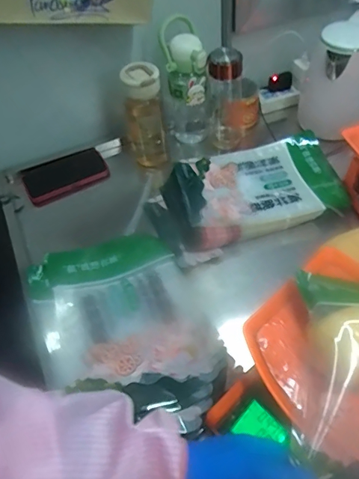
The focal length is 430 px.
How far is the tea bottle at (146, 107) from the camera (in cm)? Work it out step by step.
Edge pixels: (137, 61), (151, 168)
Physical size ≈ 21.4 cm
Size in pixels = √((151 − 137)² + (168 − 61)²) = 108 px
Depth = focal length × physical size / size in pixels = 430 × 21.4 / 108 = 85.2 cm
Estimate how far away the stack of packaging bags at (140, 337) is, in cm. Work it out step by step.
Edge pixels: (136, 235), (136, 419)
Physical size ≈ 28.4 cm
Size in pixels = 419 − 235 = 184 px
Depth = focal length × physical size / size in pixels = 430 × 28.4 / 184 = 66.4 cm
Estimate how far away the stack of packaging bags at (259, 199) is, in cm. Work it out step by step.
Edge pixels: (153, 225), (329, 162)
Physical size ≈ 36.3 cm
Size in pixels = √((329 − 153)² + (225 − 162)²) = 187 px
Depth = focal length × physical size / size in pixels = 430 × 36.3 / 187 = 83.5 cm
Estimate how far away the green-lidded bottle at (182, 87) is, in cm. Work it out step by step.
Edge pixels: (179, 13), (193, 144)
Physical size ≈ 27.2 cm
Size in pixels = √((193 − 179)² + (144 − 13)²) = 132 px
Depth = focal length × physical size / size in pixels = 430 × 27.2 / 132 = 88.6 cm
